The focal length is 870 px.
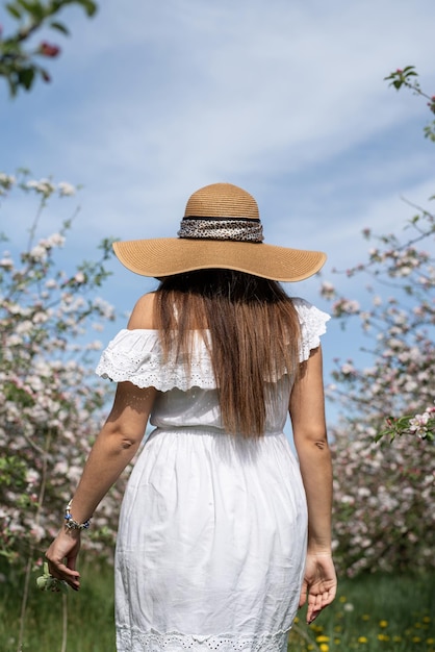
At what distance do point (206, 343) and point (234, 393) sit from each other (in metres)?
0.17

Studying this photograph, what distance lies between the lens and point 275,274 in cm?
264

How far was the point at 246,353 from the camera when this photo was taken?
2512 millimetres

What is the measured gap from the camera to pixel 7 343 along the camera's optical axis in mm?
5223

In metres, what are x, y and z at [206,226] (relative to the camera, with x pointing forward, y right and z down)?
(2.74, -0.03, -0.31)

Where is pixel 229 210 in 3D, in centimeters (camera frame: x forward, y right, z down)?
(276, 4, -37)

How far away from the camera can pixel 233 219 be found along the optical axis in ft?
9.04

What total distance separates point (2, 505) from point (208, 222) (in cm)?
314

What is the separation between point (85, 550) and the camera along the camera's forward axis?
22.6 feet

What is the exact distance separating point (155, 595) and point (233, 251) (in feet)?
3.40

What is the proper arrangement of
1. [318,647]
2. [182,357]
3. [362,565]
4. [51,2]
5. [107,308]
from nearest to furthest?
[51,2] → [182,357] → [318,647] → [107,308] → [362,565]

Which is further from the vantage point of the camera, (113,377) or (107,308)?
(107,308)

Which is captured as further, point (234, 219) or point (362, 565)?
point (362, 565)

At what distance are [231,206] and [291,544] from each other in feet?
3.48

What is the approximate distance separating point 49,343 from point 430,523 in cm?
334

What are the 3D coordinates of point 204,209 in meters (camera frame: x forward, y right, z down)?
(2.75, -0.04, -0.37)

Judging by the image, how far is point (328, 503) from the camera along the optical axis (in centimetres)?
279

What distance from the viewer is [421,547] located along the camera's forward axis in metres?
7.95

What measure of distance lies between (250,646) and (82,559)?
4.66 m

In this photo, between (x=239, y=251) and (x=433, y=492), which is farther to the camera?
(x=433, y=492)

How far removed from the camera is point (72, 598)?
5672 millimetres

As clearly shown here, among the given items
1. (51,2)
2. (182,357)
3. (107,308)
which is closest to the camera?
(51,2)

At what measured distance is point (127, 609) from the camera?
101 inches
